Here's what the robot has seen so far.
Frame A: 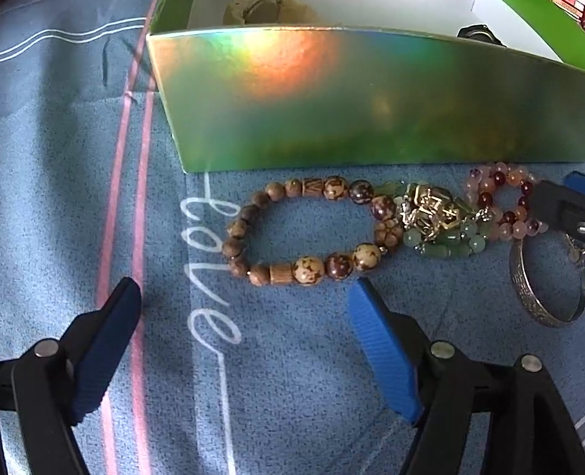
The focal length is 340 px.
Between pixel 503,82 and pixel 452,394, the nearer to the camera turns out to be pixel 452,394.
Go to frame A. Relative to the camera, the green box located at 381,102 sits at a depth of 117 millimetres.
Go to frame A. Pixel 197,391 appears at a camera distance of 109 millimetres.
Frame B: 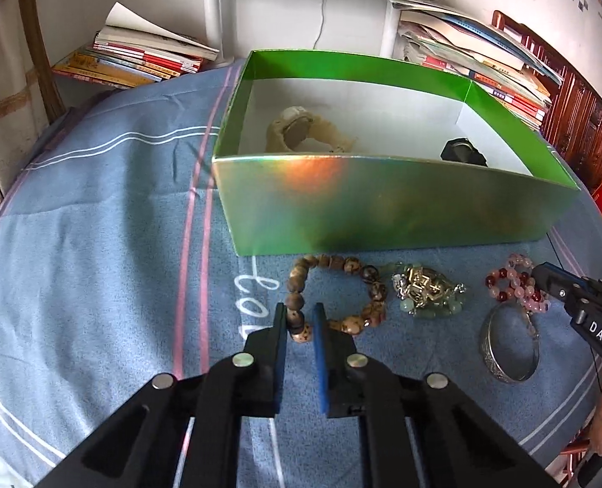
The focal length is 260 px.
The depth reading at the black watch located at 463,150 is 197 millimetres.
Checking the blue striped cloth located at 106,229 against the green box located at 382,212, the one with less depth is the green box.
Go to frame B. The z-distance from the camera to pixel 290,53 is 214 millimetres.
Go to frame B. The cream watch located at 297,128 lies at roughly 195 millimetres from the camera.
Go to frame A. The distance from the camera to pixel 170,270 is 128 millimetres.
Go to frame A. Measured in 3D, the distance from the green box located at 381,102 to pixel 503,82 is 57 millimetres.
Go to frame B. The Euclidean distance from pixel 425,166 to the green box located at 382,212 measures 34 millimetres.
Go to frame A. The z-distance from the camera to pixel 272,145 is 134 millimetres.
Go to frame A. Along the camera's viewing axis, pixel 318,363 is 117 millimetres out.
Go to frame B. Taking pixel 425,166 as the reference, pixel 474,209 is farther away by 27 millimetres.
